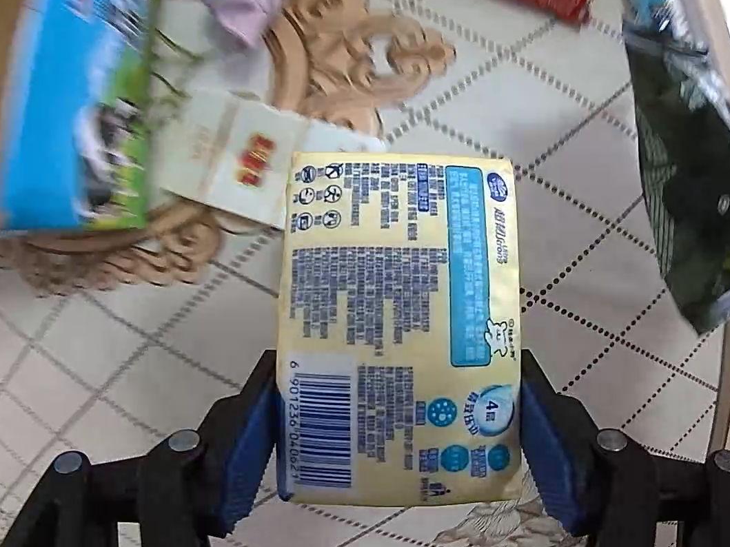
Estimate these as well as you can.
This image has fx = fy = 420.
- If you stuck a marker halfway between the pale flat packet at (240, 163) and the dark green pouch, which side of the marker would the dark green pouch be on, left or right?
- Right.
- Would the camera flash's light be weaker by the time it reached the yellow tissue pack than at the pale flat packet at (240, 163)?
- No.
- In a depth map where nearer surfaces are rendered brighter, which of the yellow tissue pack or the dark green pouch would appear brighter?
- The yellow tissue pack.
- In a swap of the yellow tissue pack and the pale flat packet at (240, 163), is the yellow tissue pack's trip across the image toward the right or left?
- Left.
- Would the dark green pouch be cut away before the middle if you cropped the photo bit by bit from its right side?
- Yes.
- With y measured downward from the top of the image, whose center has the higher y number, the yellow tissue pack or the pale flat packet at (240, 163)?
- The yellow tissue pack.
